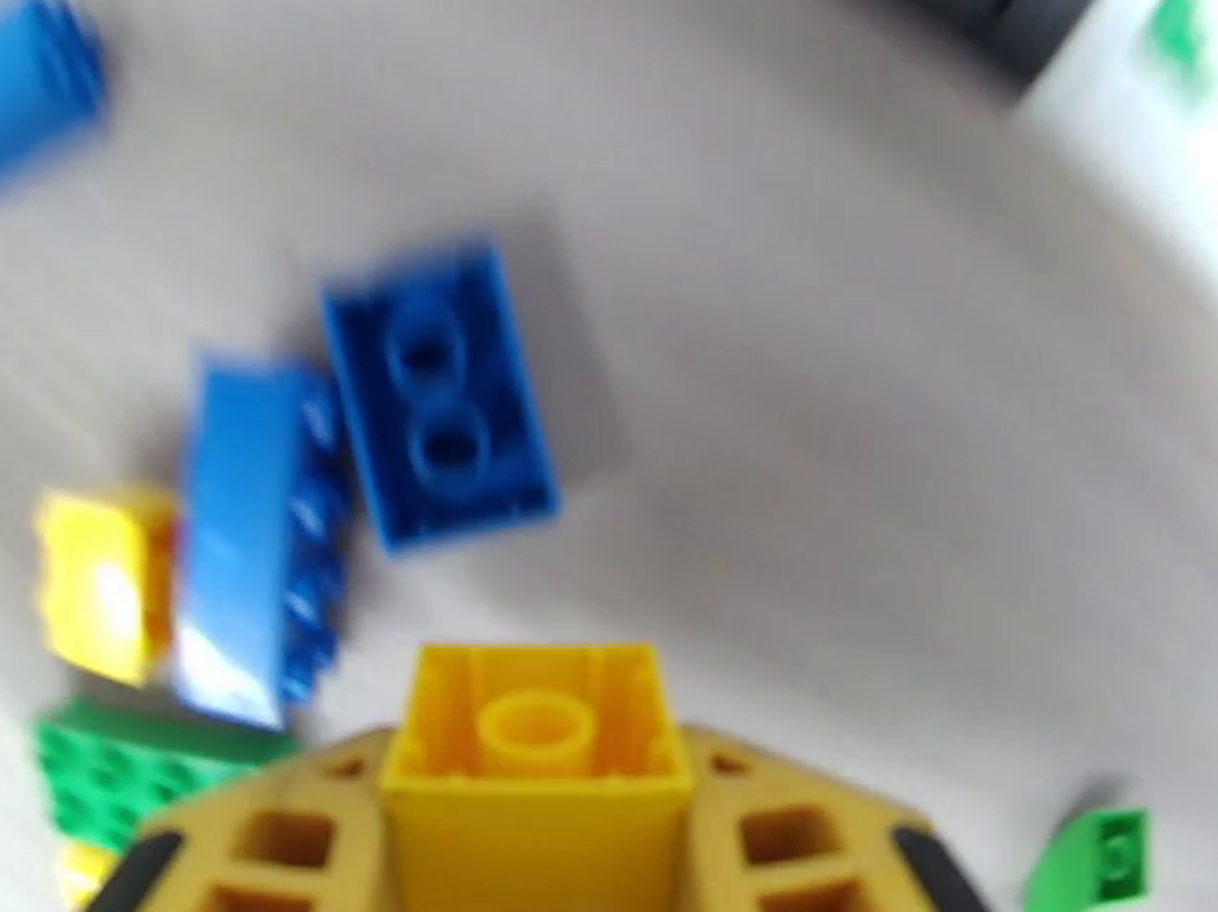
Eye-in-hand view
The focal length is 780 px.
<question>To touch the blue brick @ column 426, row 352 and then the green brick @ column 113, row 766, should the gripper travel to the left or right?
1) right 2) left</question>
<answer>2</answer>
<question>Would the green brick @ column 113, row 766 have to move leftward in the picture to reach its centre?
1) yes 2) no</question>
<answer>2</answer>
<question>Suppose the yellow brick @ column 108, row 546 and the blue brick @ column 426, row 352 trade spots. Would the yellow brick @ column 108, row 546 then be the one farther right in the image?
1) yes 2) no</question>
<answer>1</answer>
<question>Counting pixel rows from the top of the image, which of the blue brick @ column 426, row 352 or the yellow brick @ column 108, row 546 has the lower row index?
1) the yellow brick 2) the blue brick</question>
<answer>2</answer>
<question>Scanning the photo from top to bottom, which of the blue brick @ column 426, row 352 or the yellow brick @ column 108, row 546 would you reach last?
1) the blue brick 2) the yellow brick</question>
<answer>2</answer>
